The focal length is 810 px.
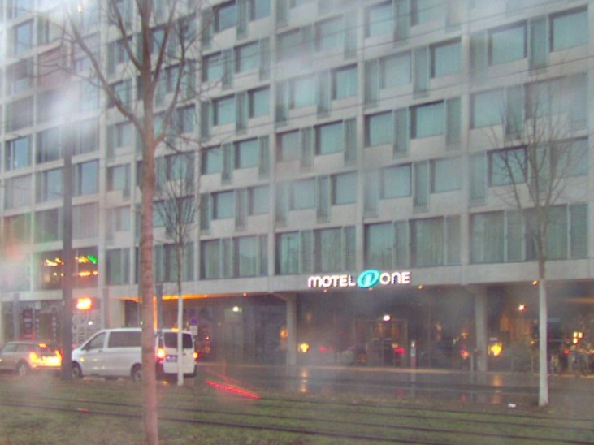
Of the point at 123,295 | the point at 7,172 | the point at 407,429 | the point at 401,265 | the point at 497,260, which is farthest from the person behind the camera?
the point at 7,172

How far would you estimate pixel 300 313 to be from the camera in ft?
158

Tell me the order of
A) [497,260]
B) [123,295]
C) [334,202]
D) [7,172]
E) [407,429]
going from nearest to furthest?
[407,429] → [497,260] → [334,202] → [123,295] → [7,172]

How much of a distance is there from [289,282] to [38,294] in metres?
25.9

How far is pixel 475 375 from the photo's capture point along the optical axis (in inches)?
1553

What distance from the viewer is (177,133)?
825cm

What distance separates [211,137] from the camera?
8.23 m

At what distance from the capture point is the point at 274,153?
4731 centimetres

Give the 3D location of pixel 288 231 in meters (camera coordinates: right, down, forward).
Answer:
(-0.51, 0.52, 45.94)

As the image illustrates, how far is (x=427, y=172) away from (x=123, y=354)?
67.9ft

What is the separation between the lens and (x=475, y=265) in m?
39.5

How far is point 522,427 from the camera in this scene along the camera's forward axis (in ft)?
39.3

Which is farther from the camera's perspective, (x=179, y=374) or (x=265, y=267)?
(x=265, y=267)

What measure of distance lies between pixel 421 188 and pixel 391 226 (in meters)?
2.35

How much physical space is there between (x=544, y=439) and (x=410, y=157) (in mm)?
32319

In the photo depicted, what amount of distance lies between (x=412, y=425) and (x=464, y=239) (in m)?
28.6

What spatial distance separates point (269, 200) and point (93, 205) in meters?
18.0

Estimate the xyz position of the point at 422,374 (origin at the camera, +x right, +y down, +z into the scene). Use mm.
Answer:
(6137, 7348, 40537)

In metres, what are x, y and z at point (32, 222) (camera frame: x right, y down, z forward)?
(-20.93, -0.11, 62.77)

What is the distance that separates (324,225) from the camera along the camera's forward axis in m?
44.7

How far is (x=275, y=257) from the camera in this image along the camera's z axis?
46.5m

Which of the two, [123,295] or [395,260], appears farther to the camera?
[123,295]
